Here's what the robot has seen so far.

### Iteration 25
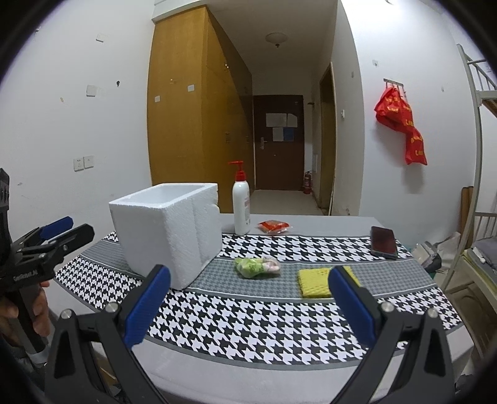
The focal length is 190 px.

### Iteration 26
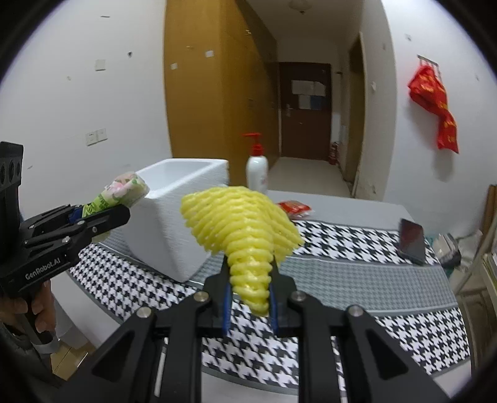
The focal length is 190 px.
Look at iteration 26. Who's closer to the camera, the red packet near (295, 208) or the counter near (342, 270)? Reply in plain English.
Comparing how far the red packet near (295, 208) and the counter near (342, 270) are from the camera, the nearer is the counter.

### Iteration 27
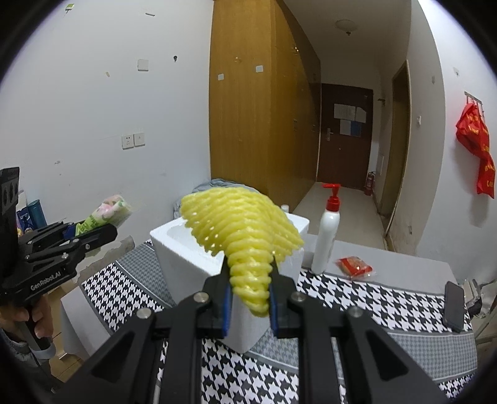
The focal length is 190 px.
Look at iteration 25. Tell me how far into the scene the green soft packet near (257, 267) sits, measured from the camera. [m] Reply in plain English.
The camera sees the green soft packet near (257, 267) at a depth of 0.341 metres.
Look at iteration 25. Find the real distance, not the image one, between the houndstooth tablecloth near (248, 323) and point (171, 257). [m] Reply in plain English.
The Euclidean distance from the houndstooth tablecloth near (248, 323) to point (171, 257) measures 0.160 metres.

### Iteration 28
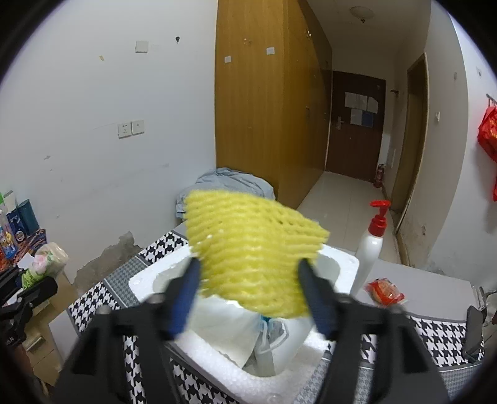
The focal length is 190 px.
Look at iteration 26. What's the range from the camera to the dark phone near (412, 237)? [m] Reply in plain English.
The camera sees the dark phone near (412, 237) at a depth of 0.326 metres.
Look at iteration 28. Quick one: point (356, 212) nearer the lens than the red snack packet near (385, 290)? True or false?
false
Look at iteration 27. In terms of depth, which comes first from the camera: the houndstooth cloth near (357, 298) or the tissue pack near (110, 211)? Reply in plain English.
Comparing the houndstooth cloth near (357, 298) with the tissue pack near (110, 211), the nearer to the camera is the tissue pack.
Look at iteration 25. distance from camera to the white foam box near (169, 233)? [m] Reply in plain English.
Measured from the camera, the white foam box near (169, 233) is 0.273 metres away.
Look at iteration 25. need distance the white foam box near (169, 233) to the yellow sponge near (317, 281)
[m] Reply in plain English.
The actual distance between the white foam box near (169, 233) and the yellow sponge near (317, 281) is close to 0.258 metres.
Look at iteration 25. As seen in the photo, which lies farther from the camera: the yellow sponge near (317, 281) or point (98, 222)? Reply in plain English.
Between the yellow sponge near (317, 281) and point (98, 222), the more distant from the lens is point (98, 222).
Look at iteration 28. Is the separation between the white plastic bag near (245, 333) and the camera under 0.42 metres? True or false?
true
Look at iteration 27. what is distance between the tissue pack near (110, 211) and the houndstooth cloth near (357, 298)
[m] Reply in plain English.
The Euclidean distance from the tissue pack near (110, 211) to the houndstooth cloth near (357, 298) measures 0.430 metres.
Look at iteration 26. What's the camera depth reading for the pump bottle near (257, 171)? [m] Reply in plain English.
The picture puts the pump bottle near (257, 171) at a depth of 0.413 metres.
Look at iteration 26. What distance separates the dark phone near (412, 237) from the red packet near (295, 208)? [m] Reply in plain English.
The distance of the dark phone near (412, 237) from the red packet near (295, 208) is about 0.311 metres.
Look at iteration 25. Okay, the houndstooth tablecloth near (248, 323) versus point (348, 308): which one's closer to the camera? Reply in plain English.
From the camera's viewpoint, the closer of the houndstooth tablecloth near (248, 323) and point (348, 308) is point (348, 308).
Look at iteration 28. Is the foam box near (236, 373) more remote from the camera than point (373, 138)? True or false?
false
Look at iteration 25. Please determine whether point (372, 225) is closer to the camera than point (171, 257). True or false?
false
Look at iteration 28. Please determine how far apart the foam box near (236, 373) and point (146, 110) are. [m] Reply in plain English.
The 3D distance between the foam box near (236, 373) and point (146, 110) comes to 1.229 metres.
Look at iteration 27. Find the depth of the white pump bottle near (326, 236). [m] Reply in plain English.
The camera depth at the white pump bottle near (326, 236) is 0.351 metres.
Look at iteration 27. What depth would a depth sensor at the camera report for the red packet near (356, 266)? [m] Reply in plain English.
The distance from the camera to the red packet near (356, 266) comes out to 0.370 metres.
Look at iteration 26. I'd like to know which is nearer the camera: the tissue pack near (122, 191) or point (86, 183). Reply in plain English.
Of the tissue pack near (122, 191) and point (86, 183), the shallower in depth is the tissue pack near (122, 191).
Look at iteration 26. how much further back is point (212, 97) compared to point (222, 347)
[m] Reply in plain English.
Measured from the camera, point (212, 97) sits behind point (222, 347) by 1.096 metres.
